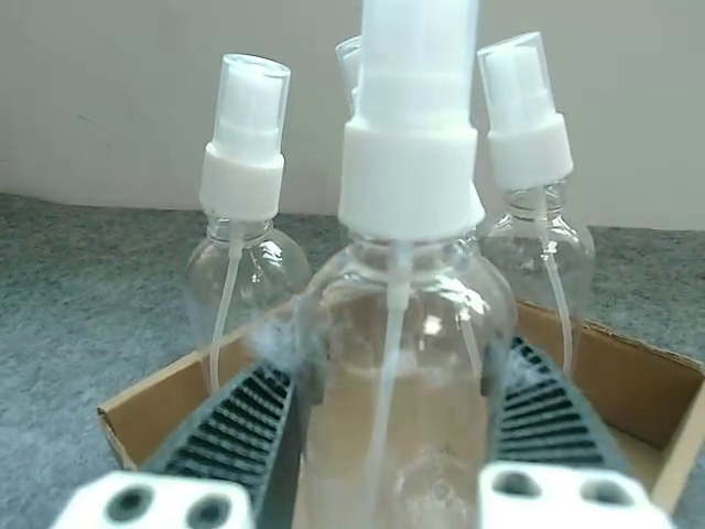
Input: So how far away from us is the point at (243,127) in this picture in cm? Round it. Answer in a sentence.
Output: The camera is separated from the point at (243,127) by 13 cm.
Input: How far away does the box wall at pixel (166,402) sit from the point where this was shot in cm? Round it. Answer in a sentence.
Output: The distance from the camera to the box wall at pixel (166,402) is 18 cm.
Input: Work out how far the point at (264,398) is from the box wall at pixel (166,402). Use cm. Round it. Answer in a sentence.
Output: The Euclidean distance from the point at (264,398) to the box wall at pixel (166,402) measures 10 cm.
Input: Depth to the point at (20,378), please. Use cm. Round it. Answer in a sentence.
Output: The distance between the lens and the point at (20,378) is 25 cm.
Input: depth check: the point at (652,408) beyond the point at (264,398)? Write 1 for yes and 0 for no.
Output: 1
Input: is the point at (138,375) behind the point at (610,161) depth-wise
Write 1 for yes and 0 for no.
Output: 0
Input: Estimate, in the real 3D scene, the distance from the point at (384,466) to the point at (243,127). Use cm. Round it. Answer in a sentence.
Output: In the real scene, the point at (384,466) and the point at (243,127) are separated by 9 cm, point to point.
